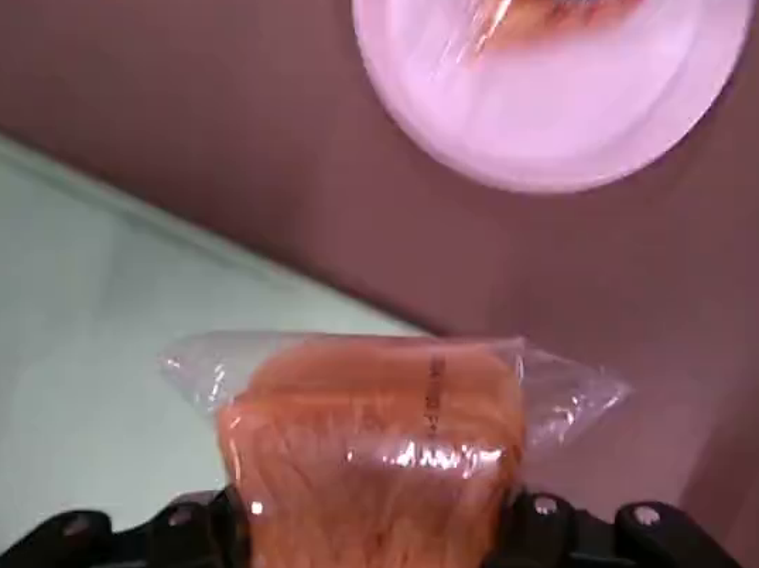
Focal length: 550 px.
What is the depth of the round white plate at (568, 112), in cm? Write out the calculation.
Actual size ≈ 18.0 cm
Edges: (362, 52), (738, 52)
Size in the image = 738 - 362 = 376 px
Distance = focal length · actual size / size in the image = 550 · 18.0 / 376 = 26.3 cm
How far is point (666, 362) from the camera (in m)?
0.29
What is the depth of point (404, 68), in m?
0.27
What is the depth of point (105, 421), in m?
0.29
